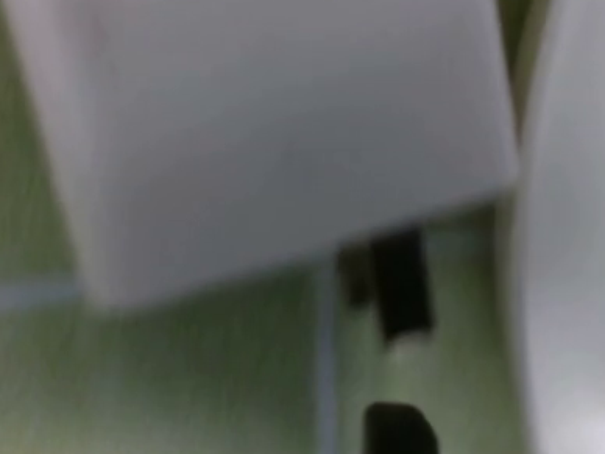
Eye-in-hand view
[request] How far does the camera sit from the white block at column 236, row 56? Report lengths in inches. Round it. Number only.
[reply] 3
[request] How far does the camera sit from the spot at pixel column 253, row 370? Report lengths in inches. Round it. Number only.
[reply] 5
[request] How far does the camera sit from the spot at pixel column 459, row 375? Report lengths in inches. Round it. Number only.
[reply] 5
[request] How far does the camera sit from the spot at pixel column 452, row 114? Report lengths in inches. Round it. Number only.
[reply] 4
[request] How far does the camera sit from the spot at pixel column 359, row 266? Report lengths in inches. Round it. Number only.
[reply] 5
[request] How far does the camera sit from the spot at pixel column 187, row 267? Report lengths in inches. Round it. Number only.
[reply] 3
